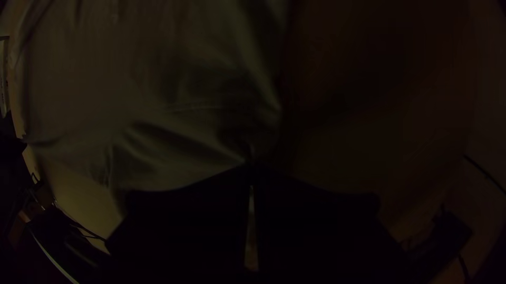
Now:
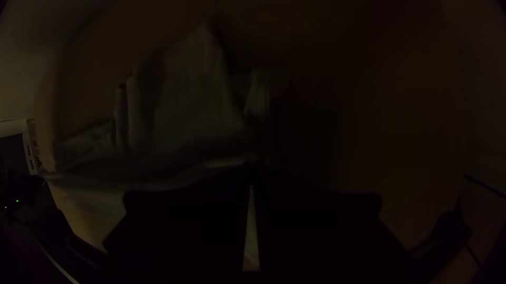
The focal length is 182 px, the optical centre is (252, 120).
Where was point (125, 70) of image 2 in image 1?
out of view
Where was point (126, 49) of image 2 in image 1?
out of view
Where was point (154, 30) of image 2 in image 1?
out of view
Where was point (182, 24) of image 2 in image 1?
out of view
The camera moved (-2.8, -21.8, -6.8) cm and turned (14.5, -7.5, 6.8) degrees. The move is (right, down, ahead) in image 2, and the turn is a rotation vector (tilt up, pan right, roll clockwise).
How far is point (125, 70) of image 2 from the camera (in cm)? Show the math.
Match in image 1: out of view, so can't triangulate
Estimated depth ≈ 19.2 cm
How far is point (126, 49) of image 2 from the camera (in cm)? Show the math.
Match in image 1: out of view, so can't triangulate
Estimated depth ≈ 19.0 cm
